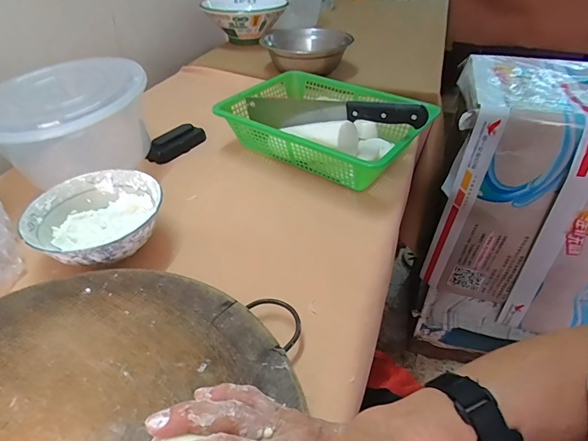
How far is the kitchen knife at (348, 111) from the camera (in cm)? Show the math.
Edges: (247, 112), (427, 118)
Real span across the line of sight ≈ 26.7 cm
Span in the image = sqrt((427 - 247)^2 + (118 - 112)^2) = 180 px
Focal length ≈ 380 px
Depth = focal length * real span / span in the image = 380 * 26.7 / 180 = 56.4 cm
